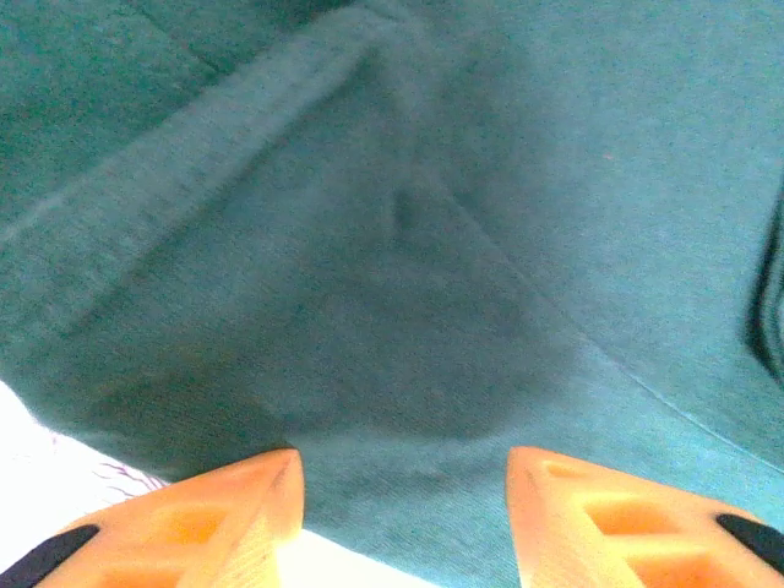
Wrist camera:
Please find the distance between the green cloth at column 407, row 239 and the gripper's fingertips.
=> 0.045 meters.
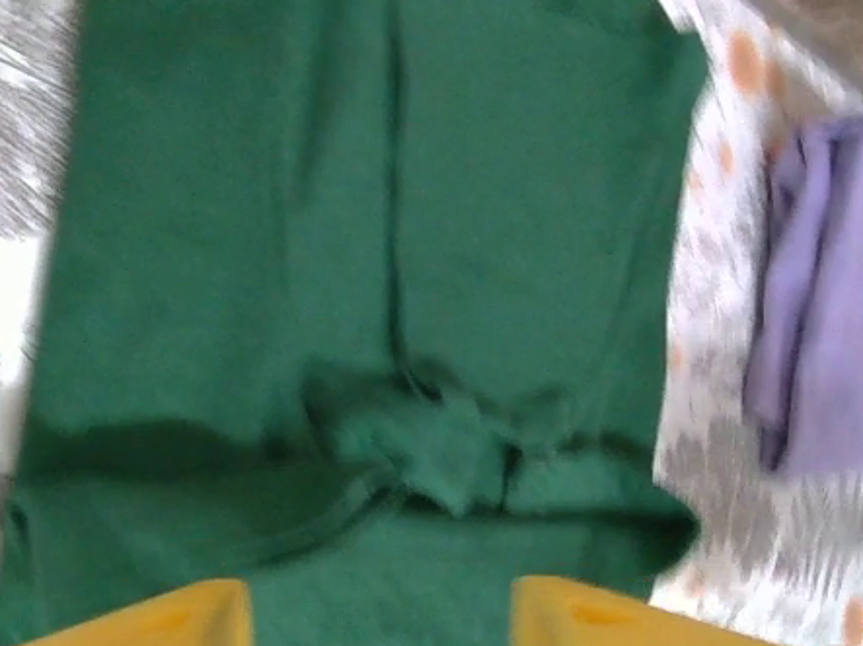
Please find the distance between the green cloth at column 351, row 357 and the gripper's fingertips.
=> 0.182 meters.
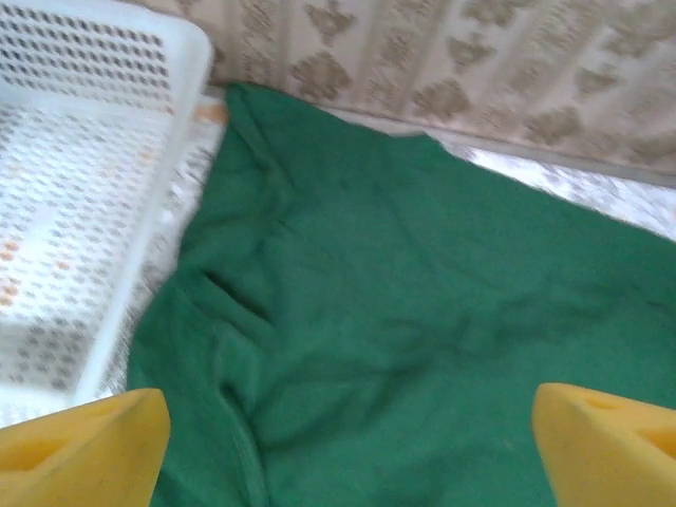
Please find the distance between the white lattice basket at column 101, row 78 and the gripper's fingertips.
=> 0.439 meters.
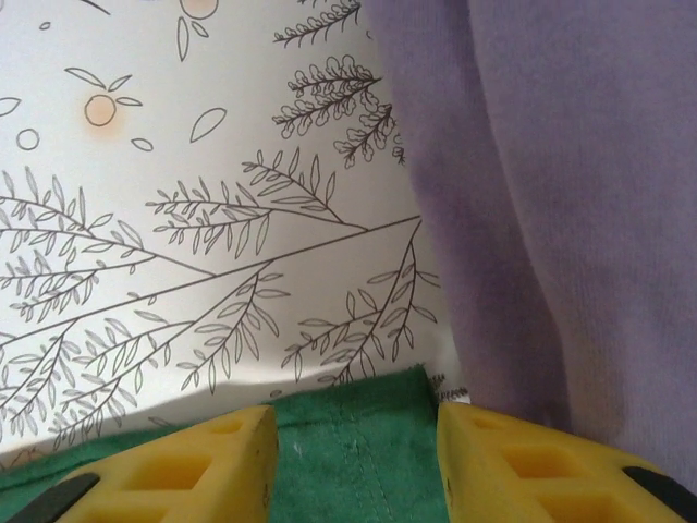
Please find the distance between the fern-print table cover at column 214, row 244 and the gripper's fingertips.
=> 0.055 meters.
